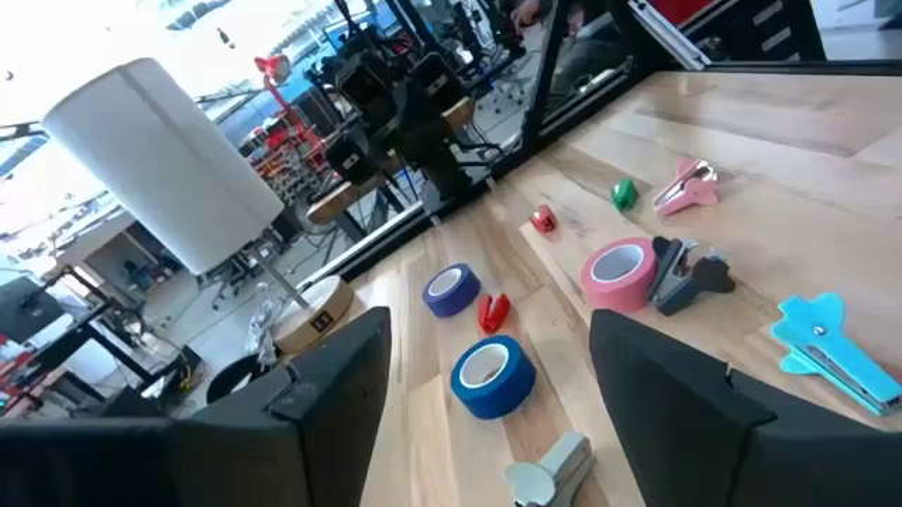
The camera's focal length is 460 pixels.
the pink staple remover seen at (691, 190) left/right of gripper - Right.
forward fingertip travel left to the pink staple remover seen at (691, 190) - 281 millimetres.
